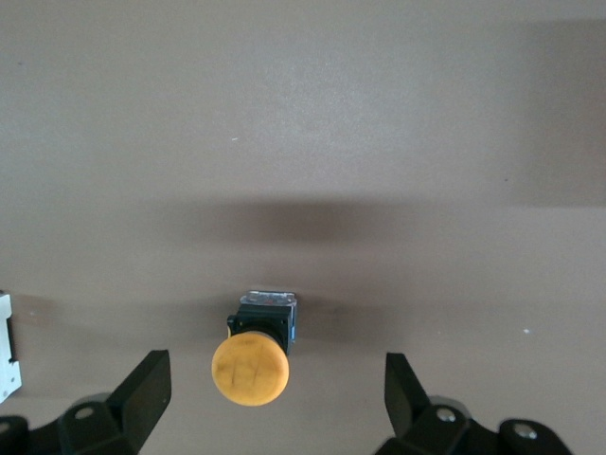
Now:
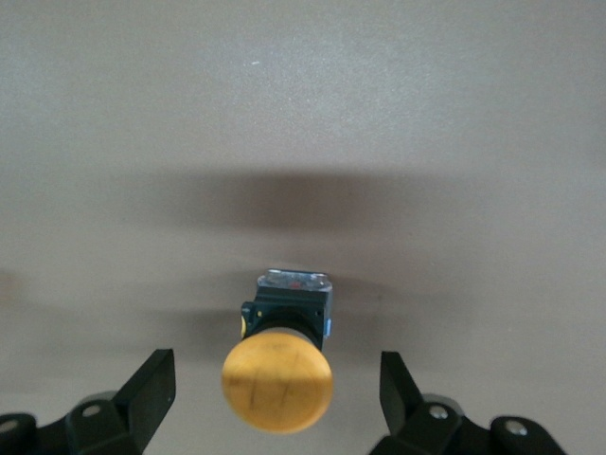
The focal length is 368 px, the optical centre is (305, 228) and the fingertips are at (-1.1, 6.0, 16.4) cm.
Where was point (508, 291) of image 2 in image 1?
[436, 301]
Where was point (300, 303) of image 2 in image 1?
[271, 315]
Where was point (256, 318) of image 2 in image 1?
[238, 326]
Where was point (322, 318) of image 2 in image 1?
[286, 326]
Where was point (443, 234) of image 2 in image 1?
[384, 257]
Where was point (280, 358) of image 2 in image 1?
[251, 350]
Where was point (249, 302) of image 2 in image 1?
[233, 315]
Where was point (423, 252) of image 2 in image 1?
[369, 272]
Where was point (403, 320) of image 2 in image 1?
[354, 326]
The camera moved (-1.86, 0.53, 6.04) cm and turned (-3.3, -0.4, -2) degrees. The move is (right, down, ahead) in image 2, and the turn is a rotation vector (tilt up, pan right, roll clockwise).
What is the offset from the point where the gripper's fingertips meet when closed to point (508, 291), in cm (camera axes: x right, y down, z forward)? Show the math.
Same point in image 1: (436, 301)
Lens distortion: small
With the camera's turn undone = (436, 301) rotated by (3.3, 0.4, 2) degrees = (435, 284)
Parallax in x = 435 - 508 = -73 px
Pixels from centre = 435 - 305 = 130 px
Depth = (focal length * move right - pixels from centre * move ahead) / parallax = (368 * (-1.86) - 130 * 6.04) / (-73) = (-684.48 - 785.2) / (-73) = -1469.68 / (-73) = 20.1 cm
Right of the camera = (x - centre x) * depth / focal length = (508 - 305) * 20.1 / 368 = 11.1 cm
Down from the camera = (y - centre y) * depth / focal length = (291 - 228) * 20.1 / 368 = 3.4 cm
From the fingertips = (right, down, depth) - fingertips = (11.1, 3.4, 20.1) - (-1.1, 6.0, 16.4) = (12.2, -2.6, 3.7) cm
Between the fingers? no
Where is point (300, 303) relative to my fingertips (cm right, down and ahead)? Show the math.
Same point in image 1: (271, 315)
Lens distortion: small
With the camera's turn undone = (271, 315) rotated by (3.3, 0.4, 2) degrees = (271, 292)
Parallax in x = 271 - 300 = -29 px
Pixels from centre = 271 - 305 = -34 px
Depth = (focal length * move right - pixels from centre * move ahead) / parallax = (368 * (-1.86) - (-34) * 6.04) / (-29) = (-684.48 - (-205.36)) / (-29) = -479.12 / (-29) = 16.5 cm
Right of the camera = (x - centre x) * depth / focal length = (300 - 305) * 16.5 / 368 = -0.2 cm
Down from the camera = (y - centre y) * depth / focal length = (303 - 228) * 16.5 / 368 = 3.4 cm
From the fingertips = (right, down, depth) - fingertips = (-0.2, 3.4, 16.5) - (-1.1, 6.0, 16.4) = (0.9, -2.6, 0.1) cm
Between the fingers? no
